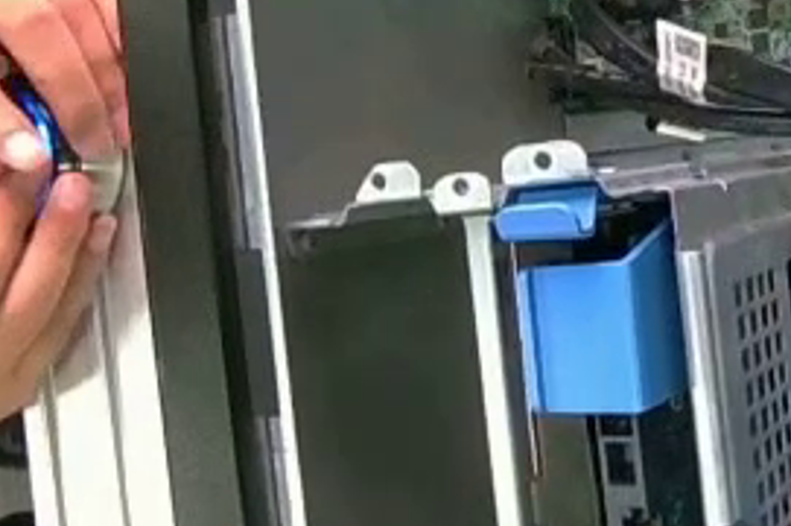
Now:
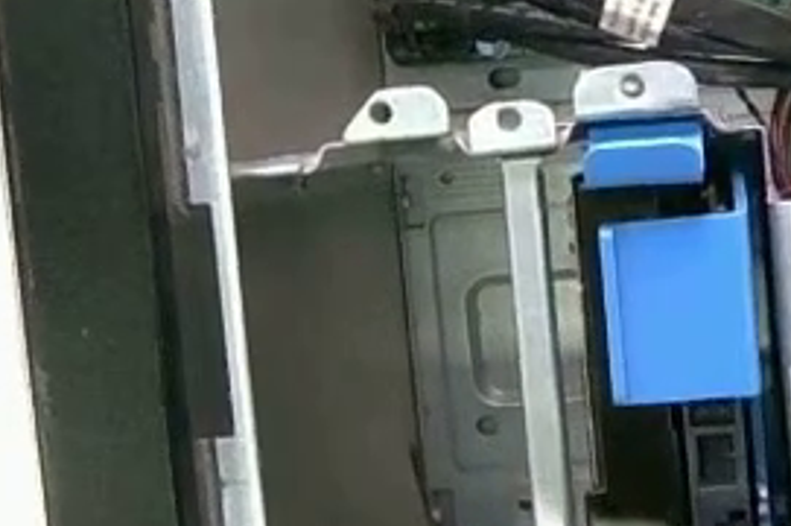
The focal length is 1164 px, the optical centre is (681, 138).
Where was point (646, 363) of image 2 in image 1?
[560, 381]
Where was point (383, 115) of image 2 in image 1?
[380, 183]
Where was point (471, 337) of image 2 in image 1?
hidden
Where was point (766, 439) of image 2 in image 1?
[672, 451]
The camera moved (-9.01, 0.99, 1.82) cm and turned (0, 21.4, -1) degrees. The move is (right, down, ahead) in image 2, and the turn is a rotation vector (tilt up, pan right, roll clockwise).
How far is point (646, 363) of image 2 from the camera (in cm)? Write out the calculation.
In image 1: (560, 381)
Lens distortion: small
Without the rotation = (560, 381) rotated by (0, -21.4, 1) degrees = (74, 404)
Shift in x = 74 - 646 = -572 px
Pixels from centre = 74 - 681 = -607 px
Depth = (focal length · move right - pixels from centre · move ahead) / shift = (1164 · (-9.01) - (-607) · 1.82) / (-572) = (-10487.64 - (-1104.74)) / (-572) = -9382.9 / (-572) = 16.4 cm
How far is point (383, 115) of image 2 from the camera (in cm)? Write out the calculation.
In image 1: (380, 183)
Lens distortion: small
Without the rotation = (380, 183) rotated by (0, -21.4, 1) degrees = (-163, 181)
Shift in x = -163 - 383 = -546 px
Pixels from centre = -163 - 681 = -844 px
Depth = (focal length · move right - pixels from centre · move ahead) / shift = (1164 · (-9.01) - (-844) · 1.82) / (-546) = (-10487.64 - (-1536.08)) / (-546) = -8951.56 / (-546) = 16.4 cm
